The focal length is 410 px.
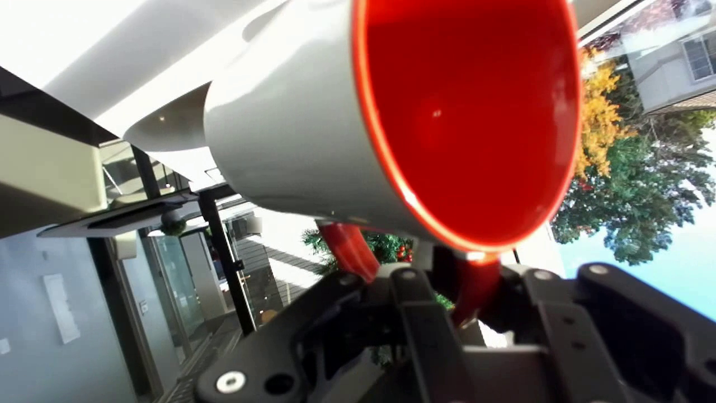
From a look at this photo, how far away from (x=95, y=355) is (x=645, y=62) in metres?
4.512

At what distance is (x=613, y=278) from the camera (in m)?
0.115

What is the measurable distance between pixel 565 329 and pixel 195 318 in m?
4.779

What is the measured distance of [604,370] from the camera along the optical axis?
8.1cm

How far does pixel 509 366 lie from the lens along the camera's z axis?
9.1 cm

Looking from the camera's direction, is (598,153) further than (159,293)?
No

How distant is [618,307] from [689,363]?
0.023 m

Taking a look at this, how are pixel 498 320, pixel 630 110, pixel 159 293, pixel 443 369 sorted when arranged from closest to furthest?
pixel 443 369
pixel 498 320
pixel 630 110
pixel 159 293

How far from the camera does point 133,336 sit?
155.65 inches

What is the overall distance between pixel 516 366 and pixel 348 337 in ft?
0.161

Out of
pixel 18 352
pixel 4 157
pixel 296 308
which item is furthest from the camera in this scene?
pixel 18 352

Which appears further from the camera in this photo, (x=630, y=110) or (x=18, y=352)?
(x=18, y=352)

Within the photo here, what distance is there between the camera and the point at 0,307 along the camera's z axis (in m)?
3.015

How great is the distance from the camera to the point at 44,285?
10.961 ft

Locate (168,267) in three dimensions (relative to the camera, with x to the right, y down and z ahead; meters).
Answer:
(-1.998, 0.647, 4.261)

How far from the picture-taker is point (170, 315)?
419.8cm

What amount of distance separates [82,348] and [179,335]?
2.912 ft

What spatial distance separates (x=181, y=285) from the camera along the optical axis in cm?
431.8

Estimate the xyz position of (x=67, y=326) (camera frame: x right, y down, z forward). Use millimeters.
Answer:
(-2458, 1017, 3451)

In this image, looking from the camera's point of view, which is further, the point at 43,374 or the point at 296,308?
the point at 43,374

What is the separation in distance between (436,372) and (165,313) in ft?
15.345

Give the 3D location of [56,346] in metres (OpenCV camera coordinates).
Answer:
(-2.470, 1.146, 3.334)

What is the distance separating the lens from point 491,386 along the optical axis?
86mm
